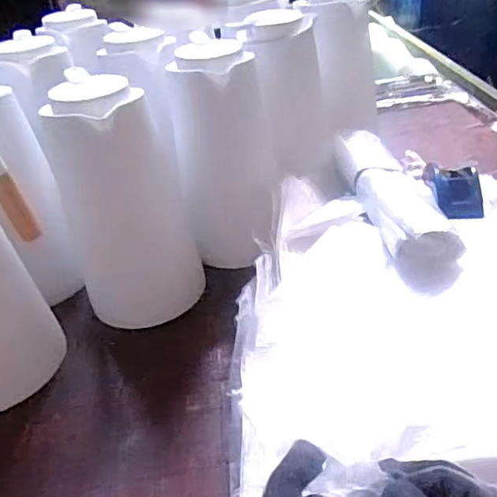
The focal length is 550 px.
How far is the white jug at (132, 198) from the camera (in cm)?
57.1
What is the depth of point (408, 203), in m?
0.657
